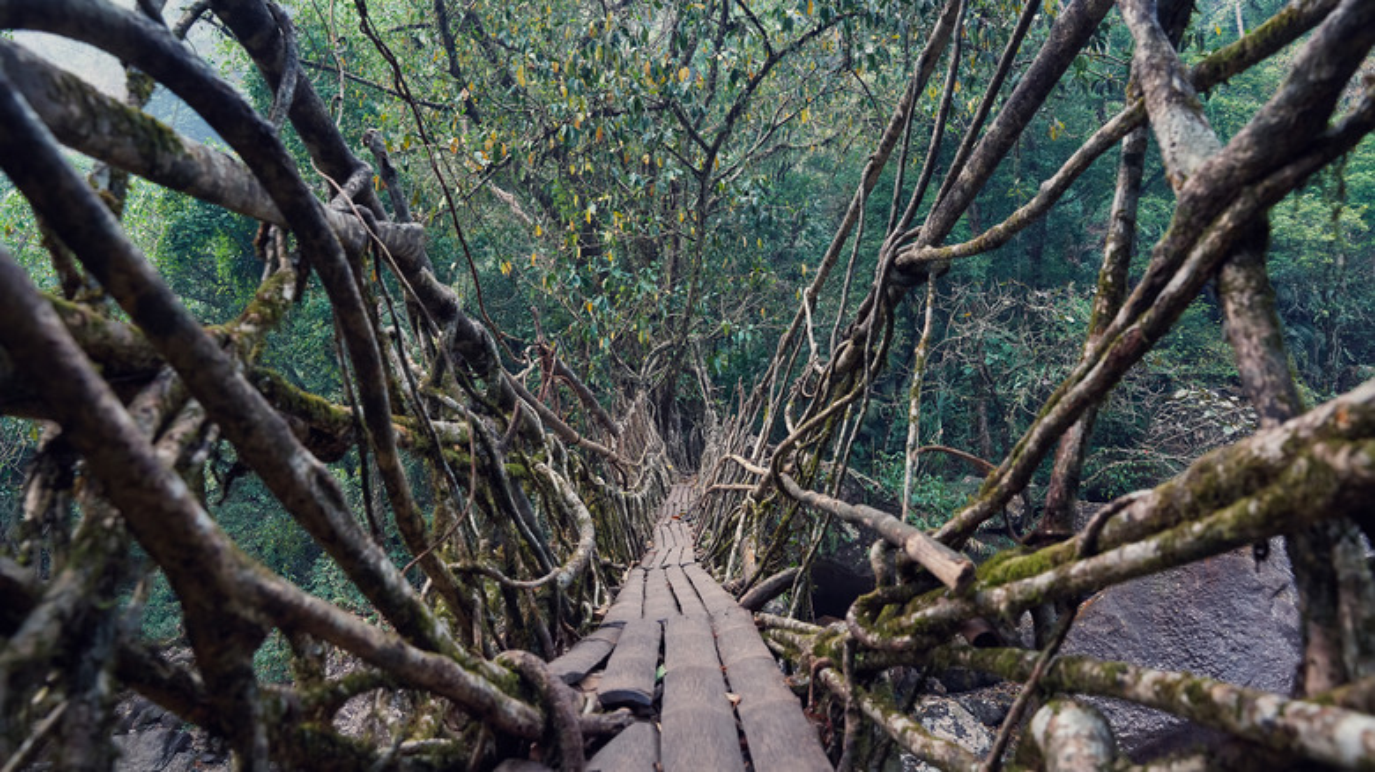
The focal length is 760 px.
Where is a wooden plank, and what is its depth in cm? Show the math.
Location: (631, 667)
Opposite edges: (617, 705), (649, 621)
Apparent span = √((649 − 617)² + (705 − 621)²) = 90 px
Real span ≈ 27.7 cm
Distance = focal length × real span / apparent span = 760 × 27.7 / 90 = 233.9 cm
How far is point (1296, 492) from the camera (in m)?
1.087
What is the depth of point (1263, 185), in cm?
132.1
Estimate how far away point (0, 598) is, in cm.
107.9
